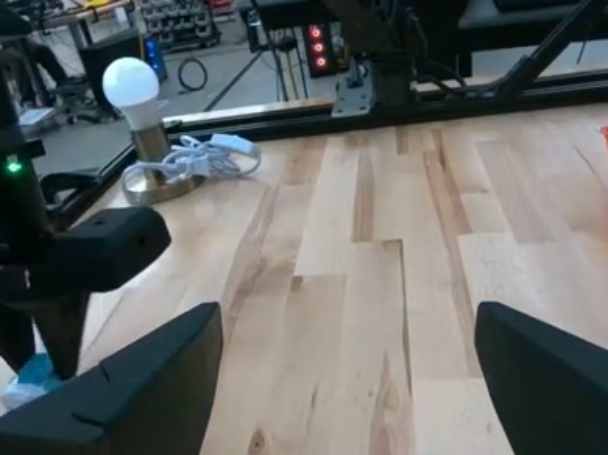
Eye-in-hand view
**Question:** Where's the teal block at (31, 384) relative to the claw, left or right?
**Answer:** left

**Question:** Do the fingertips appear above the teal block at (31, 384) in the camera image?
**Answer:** yes

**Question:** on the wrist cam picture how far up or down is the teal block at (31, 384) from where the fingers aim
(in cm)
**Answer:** down: 13.2 cm

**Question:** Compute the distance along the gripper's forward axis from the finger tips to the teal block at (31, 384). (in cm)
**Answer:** roughly 15.2 cm

